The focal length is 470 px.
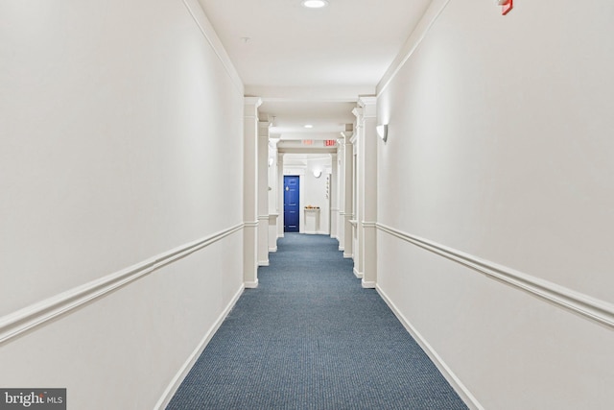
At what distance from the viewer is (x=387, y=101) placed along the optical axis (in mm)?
5254

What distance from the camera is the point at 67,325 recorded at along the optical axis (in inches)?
59.0

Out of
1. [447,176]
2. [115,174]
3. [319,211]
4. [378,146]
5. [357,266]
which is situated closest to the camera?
[115,174]

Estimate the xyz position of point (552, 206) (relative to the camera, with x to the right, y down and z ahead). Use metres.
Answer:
(0.90, 0.01, 1.73)

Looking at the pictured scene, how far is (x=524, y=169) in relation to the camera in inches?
76.5

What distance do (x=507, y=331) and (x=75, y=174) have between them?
1.87 metres

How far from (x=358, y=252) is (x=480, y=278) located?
454cm

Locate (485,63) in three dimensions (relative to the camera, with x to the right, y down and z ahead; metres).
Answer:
(0.90, -0.71, 2.37)

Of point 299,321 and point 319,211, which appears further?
point 319,211

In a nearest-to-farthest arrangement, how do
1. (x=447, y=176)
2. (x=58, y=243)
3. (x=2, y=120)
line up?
(x=2, y=120)
(x=58, y=243)
(x=447, y=176)

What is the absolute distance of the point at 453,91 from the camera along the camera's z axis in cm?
291

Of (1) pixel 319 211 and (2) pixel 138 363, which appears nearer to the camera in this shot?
(2) pixel 138 363

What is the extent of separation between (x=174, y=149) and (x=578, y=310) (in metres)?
2.13

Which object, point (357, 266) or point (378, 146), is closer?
point (378, 146)

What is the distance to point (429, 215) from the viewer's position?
345cm

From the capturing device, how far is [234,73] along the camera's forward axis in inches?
202

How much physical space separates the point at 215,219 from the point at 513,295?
258cm

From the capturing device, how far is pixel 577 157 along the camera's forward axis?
157cm

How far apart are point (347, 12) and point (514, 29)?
1.81m

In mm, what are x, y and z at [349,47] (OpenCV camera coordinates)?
(407, -1500, 4480)

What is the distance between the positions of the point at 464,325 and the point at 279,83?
4.10 m

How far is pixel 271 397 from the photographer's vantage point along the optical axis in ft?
8.98

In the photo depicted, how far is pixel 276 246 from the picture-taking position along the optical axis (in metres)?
11.2
